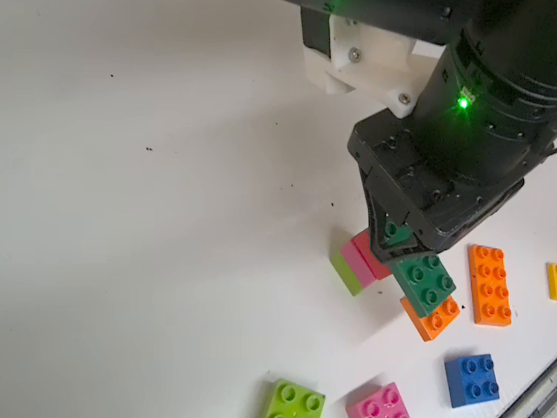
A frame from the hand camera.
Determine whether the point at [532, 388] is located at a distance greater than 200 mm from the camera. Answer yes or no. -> Yes.
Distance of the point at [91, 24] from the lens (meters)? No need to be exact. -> 0.39 m.
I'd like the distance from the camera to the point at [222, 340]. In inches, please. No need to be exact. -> 13 in.
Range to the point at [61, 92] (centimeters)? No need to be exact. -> 36 cm.
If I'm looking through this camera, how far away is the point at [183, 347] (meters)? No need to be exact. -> 0.32 m.
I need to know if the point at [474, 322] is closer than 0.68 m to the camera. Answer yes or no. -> Yes.
